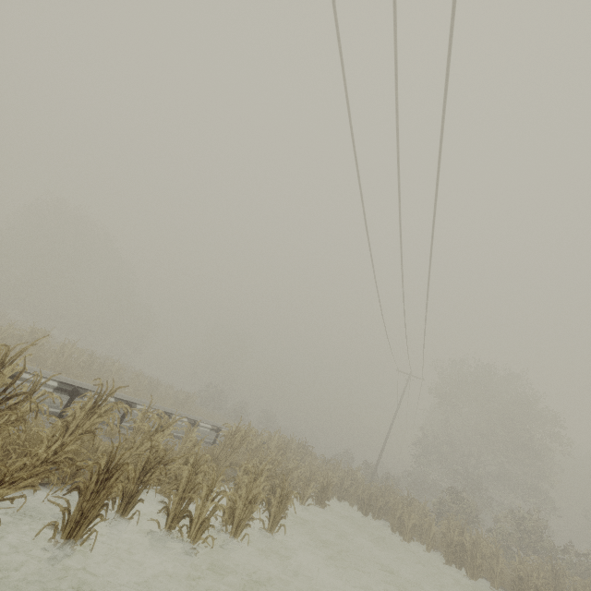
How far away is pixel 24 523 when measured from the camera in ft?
15.2

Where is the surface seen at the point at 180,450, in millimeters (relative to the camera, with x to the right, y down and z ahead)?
(-3736, 5026, 9602)

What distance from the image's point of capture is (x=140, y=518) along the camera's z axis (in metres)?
6.52

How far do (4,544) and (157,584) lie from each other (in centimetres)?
237

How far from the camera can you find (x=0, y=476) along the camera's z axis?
12.5ft

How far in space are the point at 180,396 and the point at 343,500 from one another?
17.2 m

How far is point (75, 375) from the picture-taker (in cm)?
1714

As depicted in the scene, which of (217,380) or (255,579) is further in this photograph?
(217,380)

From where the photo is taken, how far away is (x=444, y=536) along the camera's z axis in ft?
46.8

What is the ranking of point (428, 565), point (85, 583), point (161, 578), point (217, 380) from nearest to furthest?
point (85, 583) < point (161, 578) < point (428, 565) < point (217, 380)

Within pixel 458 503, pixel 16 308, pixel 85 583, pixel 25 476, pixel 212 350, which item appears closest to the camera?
pixel 25 476

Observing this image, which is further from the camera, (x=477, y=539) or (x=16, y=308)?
(x=16, y=308)

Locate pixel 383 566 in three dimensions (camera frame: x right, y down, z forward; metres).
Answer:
(3.28, 10.09, 11.00)

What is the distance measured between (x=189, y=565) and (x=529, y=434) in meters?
34.5

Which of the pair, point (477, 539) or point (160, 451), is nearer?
point (160, 451)

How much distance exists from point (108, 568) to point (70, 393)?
5.24m

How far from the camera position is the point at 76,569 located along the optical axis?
4512 millimetres

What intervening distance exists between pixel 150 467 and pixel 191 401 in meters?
23.7

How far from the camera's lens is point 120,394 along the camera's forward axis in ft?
56.3
